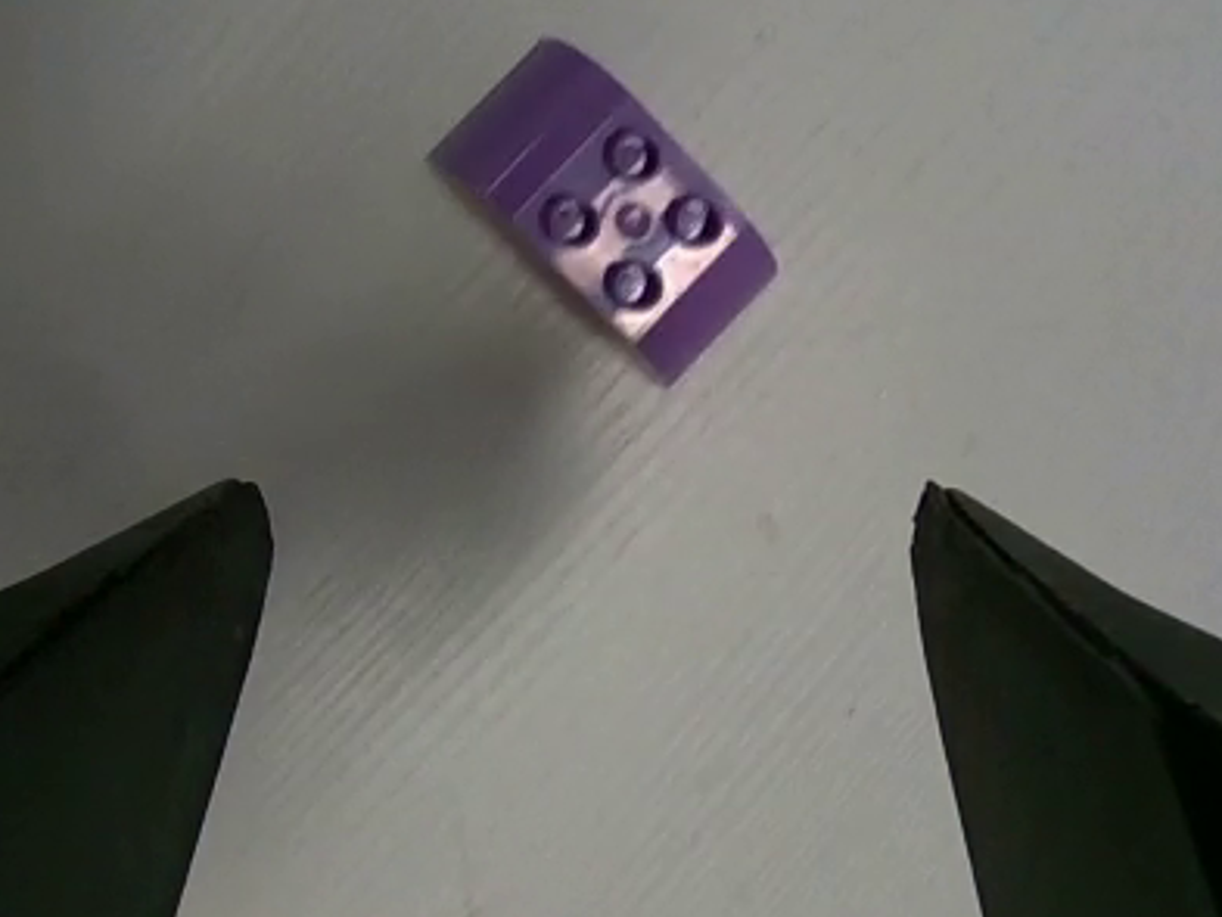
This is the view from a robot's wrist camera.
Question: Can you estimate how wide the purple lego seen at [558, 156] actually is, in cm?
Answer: I'd say 3.2 cm.

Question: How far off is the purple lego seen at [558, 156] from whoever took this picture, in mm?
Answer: 215 mm.

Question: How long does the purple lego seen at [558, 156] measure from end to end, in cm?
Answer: 6.2 cm or so.

